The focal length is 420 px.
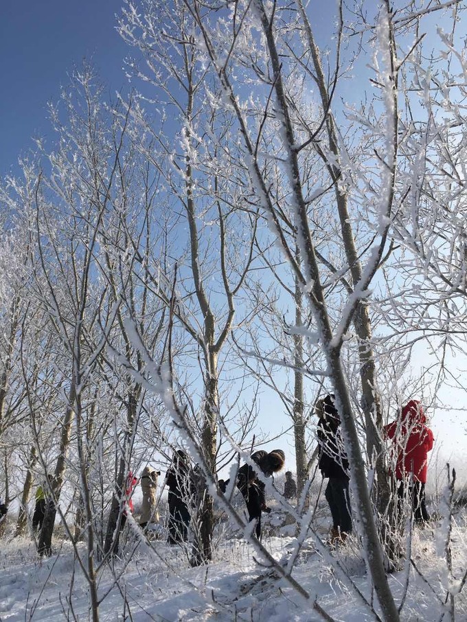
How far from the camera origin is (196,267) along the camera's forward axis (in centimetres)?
504

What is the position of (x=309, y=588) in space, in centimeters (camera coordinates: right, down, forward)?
(59, 215, 321)

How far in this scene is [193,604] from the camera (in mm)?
3379

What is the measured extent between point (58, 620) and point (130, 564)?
1709mm

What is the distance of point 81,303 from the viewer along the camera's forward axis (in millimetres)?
1564

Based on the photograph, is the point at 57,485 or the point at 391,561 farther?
the point at 57,485

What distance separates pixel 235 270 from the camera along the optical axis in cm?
537

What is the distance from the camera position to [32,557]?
711 cm

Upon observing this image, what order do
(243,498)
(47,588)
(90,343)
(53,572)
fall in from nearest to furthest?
(90,343) < (243,498) < (47,588) < (53,572)

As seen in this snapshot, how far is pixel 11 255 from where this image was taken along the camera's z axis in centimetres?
814

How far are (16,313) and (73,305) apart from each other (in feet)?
23.8

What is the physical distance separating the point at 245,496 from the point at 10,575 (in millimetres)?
4137

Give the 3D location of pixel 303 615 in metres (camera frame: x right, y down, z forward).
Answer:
(0.48, 2.08, 2.84)

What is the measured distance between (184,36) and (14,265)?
15.7 ft

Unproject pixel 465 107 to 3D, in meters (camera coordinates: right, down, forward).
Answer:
(1.54, -1.36, 2.77)

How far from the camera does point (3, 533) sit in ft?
34.7

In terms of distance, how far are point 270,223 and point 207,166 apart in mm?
1720

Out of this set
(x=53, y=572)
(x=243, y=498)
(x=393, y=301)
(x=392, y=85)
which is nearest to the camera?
(x=392, y=85)

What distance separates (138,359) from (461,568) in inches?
91.5

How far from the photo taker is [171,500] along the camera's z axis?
605cm

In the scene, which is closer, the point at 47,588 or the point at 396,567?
the point at 396,567

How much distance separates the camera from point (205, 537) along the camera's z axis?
4.39 m

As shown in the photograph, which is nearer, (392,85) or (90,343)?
(392,85)
